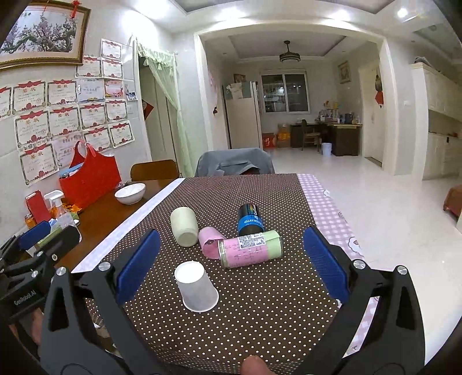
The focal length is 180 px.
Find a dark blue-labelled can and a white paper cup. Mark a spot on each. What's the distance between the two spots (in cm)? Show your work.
Dark blue-labelled can: at (251, 223), depth ≈ 42.4 cm
White paper cup: at (199, 294), depth ≈ 25.4 cm
Offset across the image ≈ 13.5 cm
Depth offset = 42.4 − 25.4 = 17.0 cm
Total distance = √(offset across the image² + depth offset²) = √(13.5² + 17.0²) = 21.7 cm
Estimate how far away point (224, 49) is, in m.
3.15
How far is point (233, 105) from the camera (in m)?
3.80
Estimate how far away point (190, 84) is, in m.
2.30
